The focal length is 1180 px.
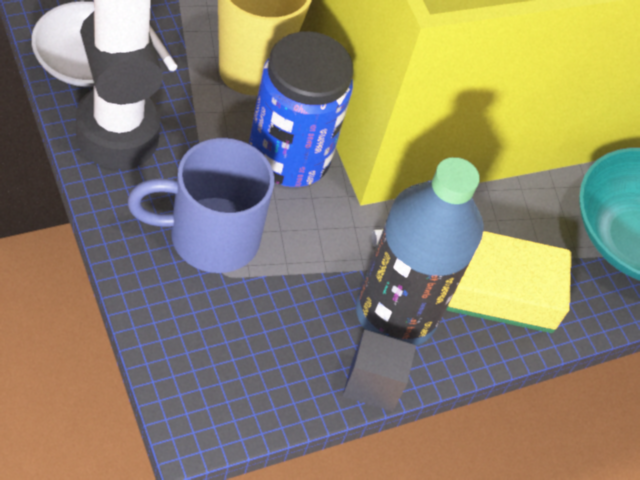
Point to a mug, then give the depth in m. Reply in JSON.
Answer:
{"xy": [219, 189], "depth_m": 0.979}

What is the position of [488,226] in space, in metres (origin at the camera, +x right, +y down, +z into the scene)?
(0.147, -0.012, 1.026)

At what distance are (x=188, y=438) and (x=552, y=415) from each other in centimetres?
119.6

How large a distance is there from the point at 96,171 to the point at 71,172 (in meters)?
0.021

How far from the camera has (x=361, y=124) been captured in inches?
38.48

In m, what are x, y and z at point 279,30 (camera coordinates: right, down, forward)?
(-0.034, -0.174, 0.981)

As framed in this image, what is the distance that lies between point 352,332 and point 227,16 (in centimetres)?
28.3

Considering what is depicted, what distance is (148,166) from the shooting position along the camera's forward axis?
3.282 ft

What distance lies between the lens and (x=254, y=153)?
926 millimetres

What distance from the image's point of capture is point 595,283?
1.012 m

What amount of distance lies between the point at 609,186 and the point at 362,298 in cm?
27.1

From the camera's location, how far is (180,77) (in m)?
1.060

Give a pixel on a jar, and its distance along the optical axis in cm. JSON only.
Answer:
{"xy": [302, 106], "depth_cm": 92.4}

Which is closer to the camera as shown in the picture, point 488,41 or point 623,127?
point 488,41

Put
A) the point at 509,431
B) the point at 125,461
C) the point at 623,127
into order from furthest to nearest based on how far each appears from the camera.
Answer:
the point at 509,431 > the point at 125,461 > the point at 623,127

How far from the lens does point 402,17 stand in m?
0.861

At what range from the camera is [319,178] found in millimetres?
1014

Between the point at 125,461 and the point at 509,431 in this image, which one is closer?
the point at 125,461

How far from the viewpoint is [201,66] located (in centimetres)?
107.1
